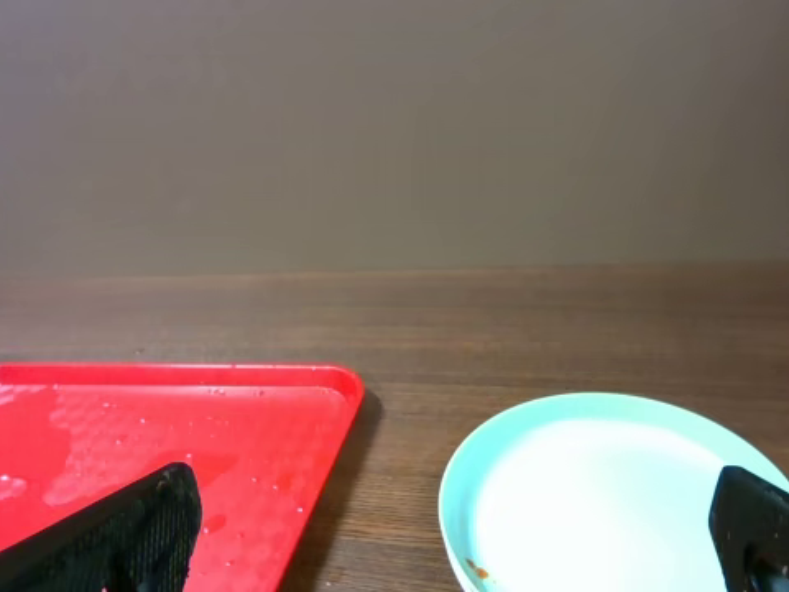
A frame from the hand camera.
Query: Could you estimate how far the plate @ (579, 479) is from the fingertips of the gripper? Answer in a sentence.
Result: The plate @ (579, 479) lies roughly 0.247 m from the fingertips.
Query: So is the red tray @ (53, 433) left of the fingers, or right of them? Answer in a sentence.
Result: Relative to the end effector, the red tray @ (53, 433) falls on the left.
Query: In the direction the gripper is pointing, how far off is the red tray @ (53, 433)? Answer in a sentence.
Result: For the fingertips to be even with the red tray @ (53, 433), the arm must advance 0.253 m.
